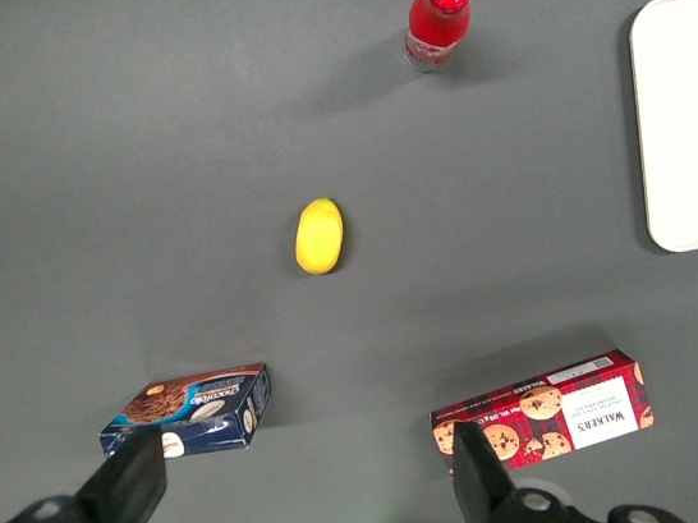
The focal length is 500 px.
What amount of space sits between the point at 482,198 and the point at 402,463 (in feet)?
1.03

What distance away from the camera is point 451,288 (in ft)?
1.74

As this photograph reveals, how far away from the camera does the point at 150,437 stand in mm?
139

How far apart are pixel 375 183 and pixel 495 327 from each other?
0.668 feet

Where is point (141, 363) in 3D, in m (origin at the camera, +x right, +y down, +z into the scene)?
(-0.235, 0.116, 0.554)

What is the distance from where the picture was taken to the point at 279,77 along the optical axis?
1.595ft

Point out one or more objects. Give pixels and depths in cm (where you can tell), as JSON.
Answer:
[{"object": "cookie box", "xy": [191, 409], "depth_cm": 46.4}, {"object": "tray", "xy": [697, 118]}]

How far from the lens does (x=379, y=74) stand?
1.597ft

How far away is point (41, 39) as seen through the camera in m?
0.49

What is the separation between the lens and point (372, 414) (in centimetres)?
56.4

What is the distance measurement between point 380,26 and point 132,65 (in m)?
0.25

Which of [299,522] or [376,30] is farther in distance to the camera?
[299,522]

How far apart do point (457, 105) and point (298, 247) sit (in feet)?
0.69

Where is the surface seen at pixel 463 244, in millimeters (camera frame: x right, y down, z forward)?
(119, -17, 520)

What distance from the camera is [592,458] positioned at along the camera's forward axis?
1.866 feet

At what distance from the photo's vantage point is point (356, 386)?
1.827 ft
